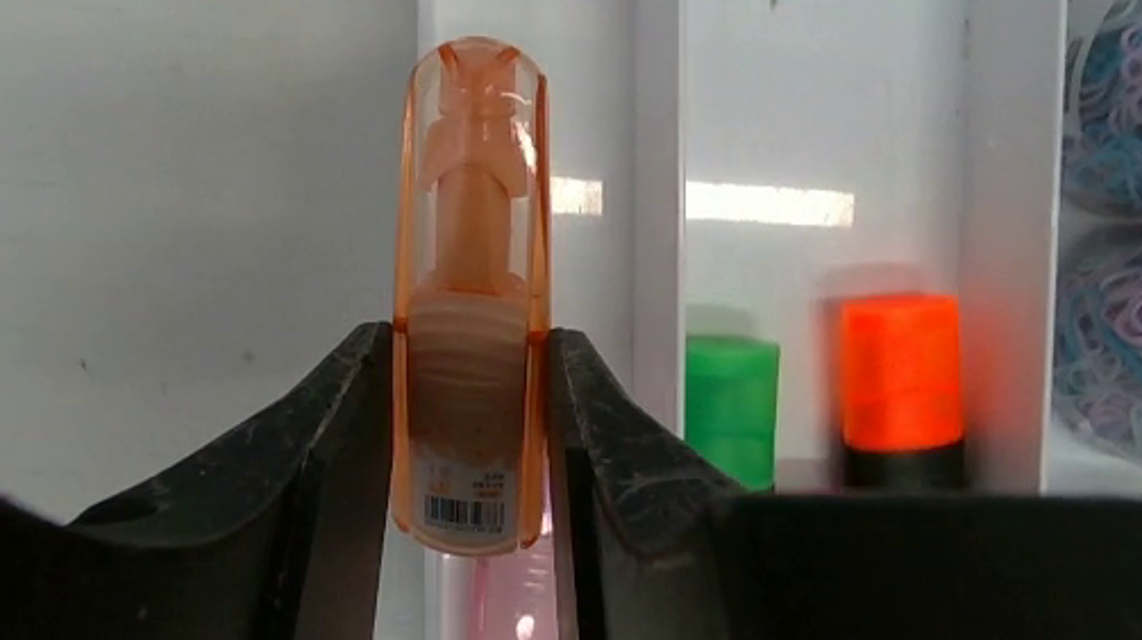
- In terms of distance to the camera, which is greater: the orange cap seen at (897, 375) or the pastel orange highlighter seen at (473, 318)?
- the orange cap
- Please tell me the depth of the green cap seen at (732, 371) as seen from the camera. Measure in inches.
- approximately 7.6 inches
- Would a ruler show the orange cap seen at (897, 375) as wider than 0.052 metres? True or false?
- false
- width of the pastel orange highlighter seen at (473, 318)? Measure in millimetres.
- approximately 23 millimetres
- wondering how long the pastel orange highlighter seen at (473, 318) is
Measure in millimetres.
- approximately 79 millimetres
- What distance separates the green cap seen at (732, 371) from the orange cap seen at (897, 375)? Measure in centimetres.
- approximately 3.8 centimetres
